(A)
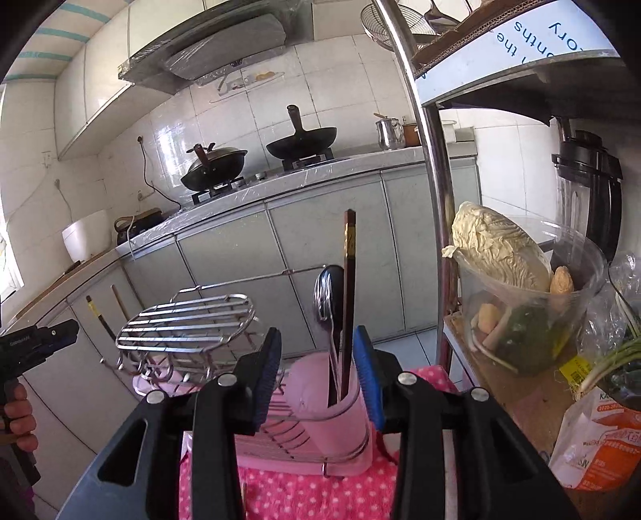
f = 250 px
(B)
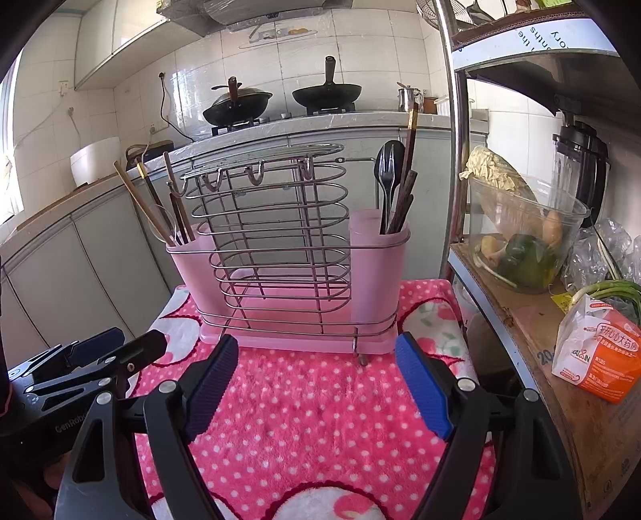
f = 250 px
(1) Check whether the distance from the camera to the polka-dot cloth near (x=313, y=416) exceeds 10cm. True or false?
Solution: true
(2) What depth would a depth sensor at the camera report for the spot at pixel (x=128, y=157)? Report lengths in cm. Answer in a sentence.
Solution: From the viewpoint of this photo, the spot at pixel (x=128, y=157) is 89cm away.
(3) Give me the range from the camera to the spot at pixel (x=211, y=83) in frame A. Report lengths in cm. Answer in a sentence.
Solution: By my estimate, the spot at pixel (x=211, y=83) in frame A is 100cm from the camera.
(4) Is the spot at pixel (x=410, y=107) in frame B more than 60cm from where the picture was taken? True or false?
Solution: true
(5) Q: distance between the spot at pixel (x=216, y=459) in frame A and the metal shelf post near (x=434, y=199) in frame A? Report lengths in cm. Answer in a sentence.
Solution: The direct distance between the spot at pixel (x=216, y=459) in frame A and the metal shelf post near (x=434, y=199) in frame A works out to 38cm.
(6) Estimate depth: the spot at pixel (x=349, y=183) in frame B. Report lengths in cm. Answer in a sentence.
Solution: The camera is separated from the spot at pixel (x=349, y=183) in frame B by 85cm.
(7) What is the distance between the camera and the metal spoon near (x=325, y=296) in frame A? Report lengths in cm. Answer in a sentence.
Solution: The depth of the metal spoon near (x=325, y=296) in frame A is 18cm.
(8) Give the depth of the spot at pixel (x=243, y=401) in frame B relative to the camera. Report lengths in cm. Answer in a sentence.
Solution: The depth of the spot at pixel (x=243, y=401) in frame B is 25cm.
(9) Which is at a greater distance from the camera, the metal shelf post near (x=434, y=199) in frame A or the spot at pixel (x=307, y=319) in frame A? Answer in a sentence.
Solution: Between the metal shelf post near (x=434, y=199) in frame A and the spot at pixel (x=307, y=319) in frame A, the more distant from the lens is the spot at pixel (x=307, y=319) in frame A.
